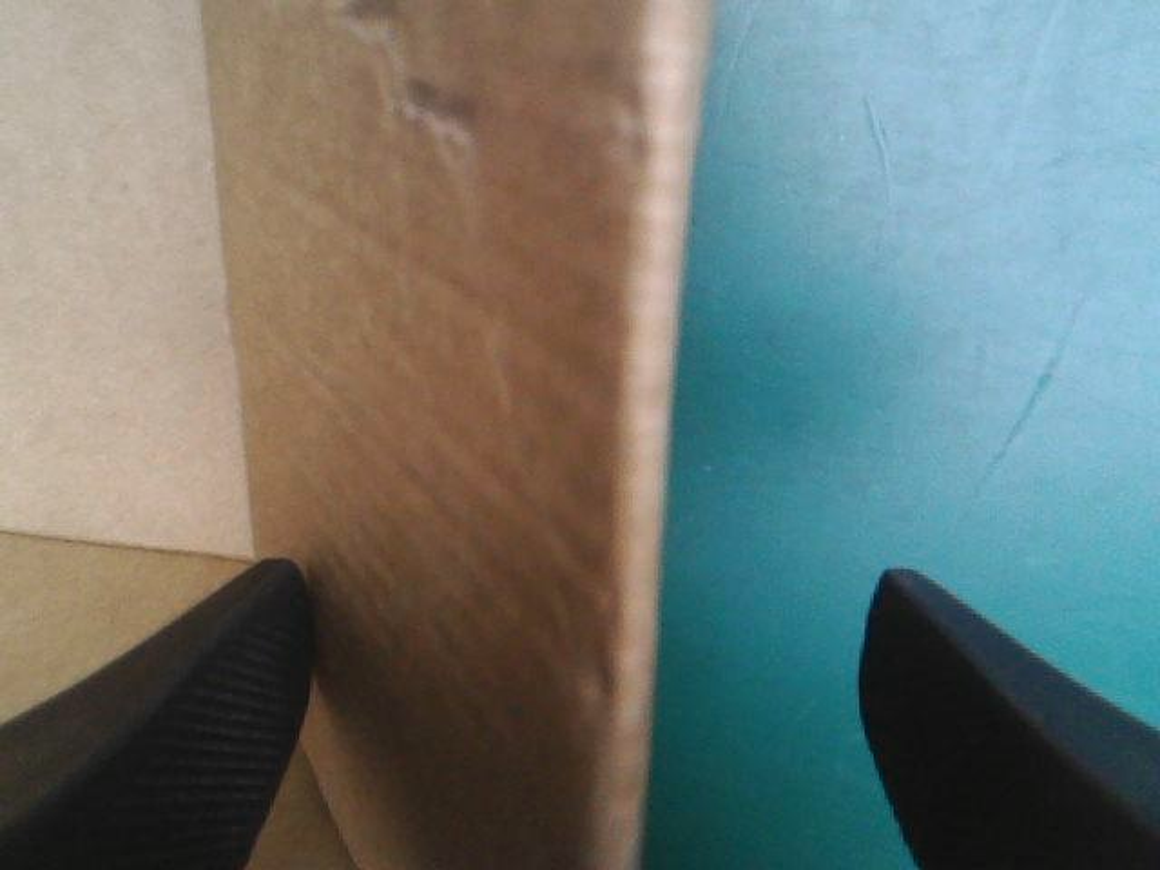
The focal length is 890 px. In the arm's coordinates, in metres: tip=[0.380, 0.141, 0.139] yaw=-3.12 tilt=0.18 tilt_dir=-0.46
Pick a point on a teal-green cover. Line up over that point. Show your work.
Teal-green cover: at (919, 367)
Going straight down, the gripper lands at: (628, 481)
Error right in the picture ~ 0.052 m
Error up in the picture ~ 0.025 m
Picture right, in the arm's axes = (cos(yaw), sin(yaw)) = (cos(-3.12), sin(-3.12)) = (-1.000, -0.022)
Picture up, in the arm's axes = (-sin(yaw), cos(yaw)) = (0.022, -1.000)
Move = error right * picture right + error up * picture up = 0.052 * (-1.000, -0.022) + 0.025 * (0.022, -1.000) = (-0.051, -0.026) m
Goal = tip + move = (0.380, 0.141) + (-0.051, -0.026) = (0.329, 0.115) m
Distance to move = sqrt((-0.051)**2 + (-0.026)**2) = 0.057 m
Already lined up (within 0.02 m)? 0.057 >= 0.02, so no
